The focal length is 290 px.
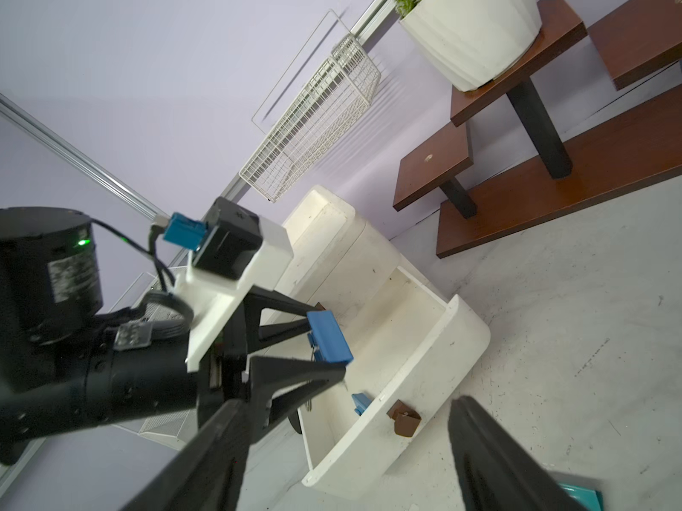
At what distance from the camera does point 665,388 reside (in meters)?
0.268

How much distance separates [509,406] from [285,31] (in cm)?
65.3

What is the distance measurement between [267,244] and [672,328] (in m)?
0.407

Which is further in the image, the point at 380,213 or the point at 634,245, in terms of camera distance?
the point at 380,213

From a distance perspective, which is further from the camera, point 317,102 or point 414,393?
point 317,102

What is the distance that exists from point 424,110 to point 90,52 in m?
0.705

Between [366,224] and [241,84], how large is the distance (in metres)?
0.416

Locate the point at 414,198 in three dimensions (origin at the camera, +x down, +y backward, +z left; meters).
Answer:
(-0.092, -0.494, -0.128)

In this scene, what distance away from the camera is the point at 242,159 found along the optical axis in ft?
2.280

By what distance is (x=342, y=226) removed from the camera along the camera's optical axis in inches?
15.46

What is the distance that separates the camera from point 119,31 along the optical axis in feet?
1.858

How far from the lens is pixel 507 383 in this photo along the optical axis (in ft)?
1.225

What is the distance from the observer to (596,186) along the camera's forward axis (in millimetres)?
415

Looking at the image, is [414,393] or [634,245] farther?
[634,245]

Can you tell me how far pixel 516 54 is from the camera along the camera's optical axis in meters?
0.322

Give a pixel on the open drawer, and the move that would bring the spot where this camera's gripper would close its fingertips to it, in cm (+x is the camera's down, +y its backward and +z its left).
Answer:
[437, 353], offset (5.2, -22.1, -10.5)

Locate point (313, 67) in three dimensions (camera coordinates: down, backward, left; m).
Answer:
(-0.334, -0.541, 0.053)

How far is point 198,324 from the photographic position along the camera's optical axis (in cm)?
18.2
